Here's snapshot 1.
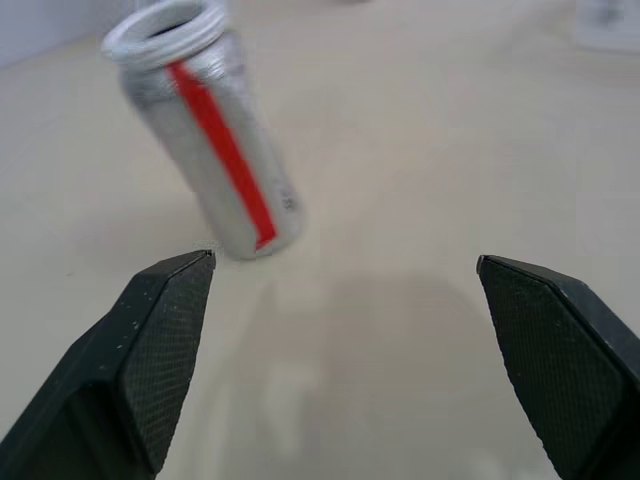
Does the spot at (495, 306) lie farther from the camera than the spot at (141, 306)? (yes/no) Yes
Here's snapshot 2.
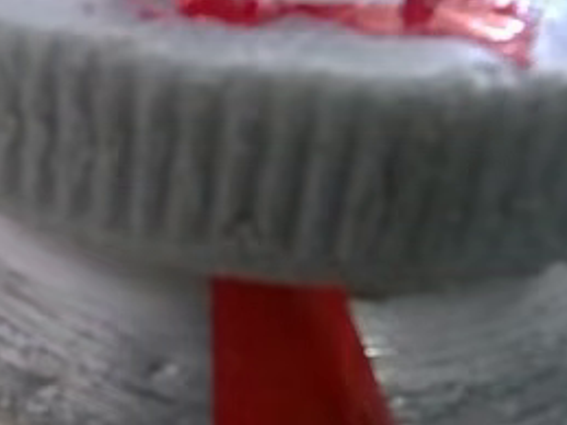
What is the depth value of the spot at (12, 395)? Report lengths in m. Depth: 0.052 metres.
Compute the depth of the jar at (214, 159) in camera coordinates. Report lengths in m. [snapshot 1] 0.150 metres from the camera.
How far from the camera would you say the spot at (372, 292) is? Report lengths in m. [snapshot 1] Somewhere near 0.161 metres.
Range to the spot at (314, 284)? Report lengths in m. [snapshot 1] I'd say 0.171 metres.
